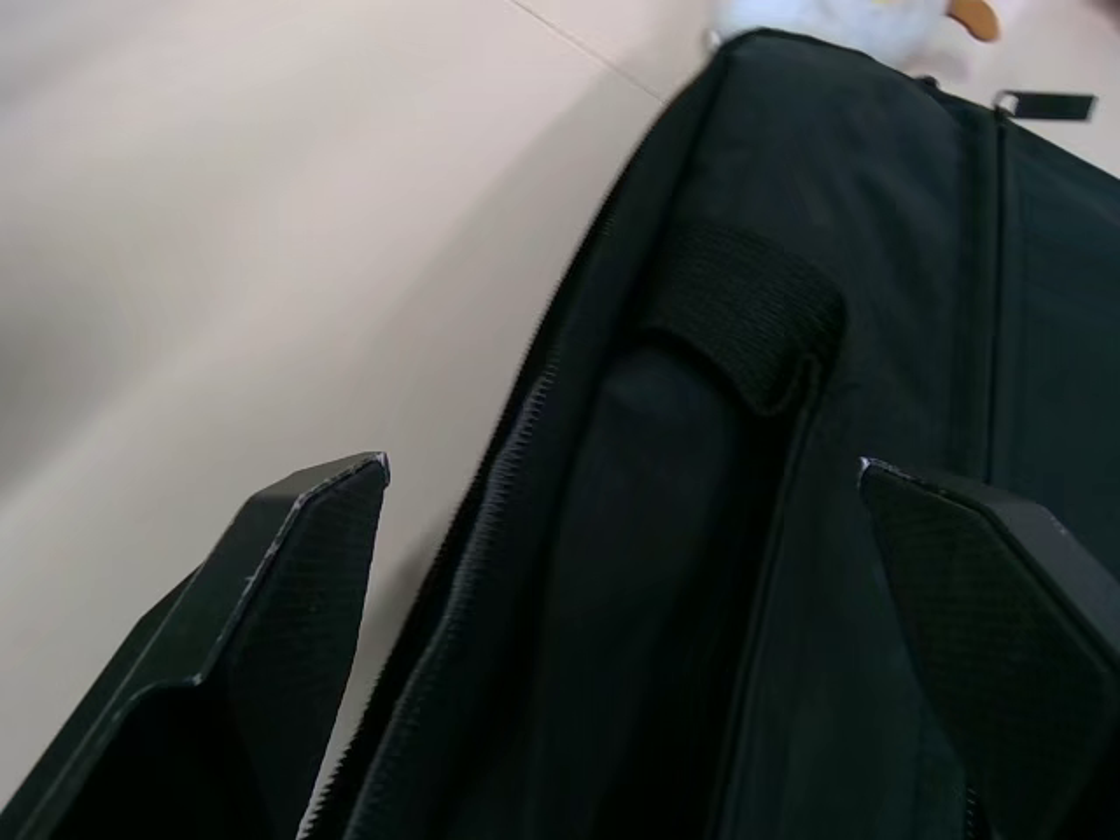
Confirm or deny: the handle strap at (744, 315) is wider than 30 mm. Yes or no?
yes
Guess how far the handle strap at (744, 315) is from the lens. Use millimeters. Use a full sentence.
The handle strap at (744, 315) sits 150 mm from the camera.
